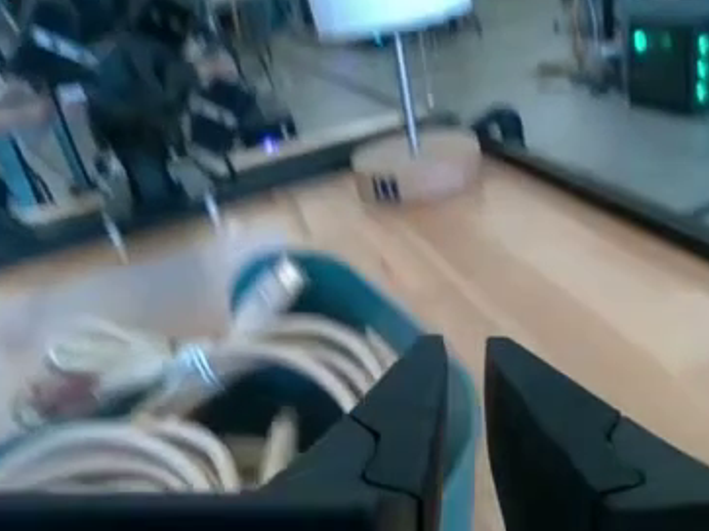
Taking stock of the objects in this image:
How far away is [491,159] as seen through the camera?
70.7 cm

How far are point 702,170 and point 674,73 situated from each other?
906mm

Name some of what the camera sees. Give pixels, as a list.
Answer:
- teal bin (461, 403)

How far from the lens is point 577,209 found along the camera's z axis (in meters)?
0.549

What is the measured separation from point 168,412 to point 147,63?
341mm

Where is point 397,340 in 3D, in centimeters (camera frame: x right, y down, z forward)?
(1.7, 2.9, 24.7)

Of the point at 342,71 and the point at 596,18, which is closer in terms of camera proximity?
the point at 596,18

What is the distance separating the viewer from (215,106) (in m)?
0.589

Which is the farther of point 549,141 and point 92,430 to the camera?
point 549,141

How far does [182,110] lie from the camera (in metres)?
0.556

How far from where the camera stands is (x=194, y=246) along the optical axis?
65.3cm

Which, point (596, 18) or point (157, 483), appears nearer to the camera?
point (157, 483)

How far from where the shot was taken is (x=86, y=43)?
535mm

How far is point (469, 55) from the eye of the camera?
5053mm

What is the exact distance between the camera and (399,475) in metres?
0.062

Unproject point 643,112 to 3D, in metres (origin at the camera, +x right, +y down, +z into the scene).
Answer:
(1.609, -0.853, 3.381)

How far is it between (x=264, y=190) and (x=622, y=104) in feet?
11.240

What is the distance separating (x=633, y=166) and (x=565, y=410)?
298.1 cm
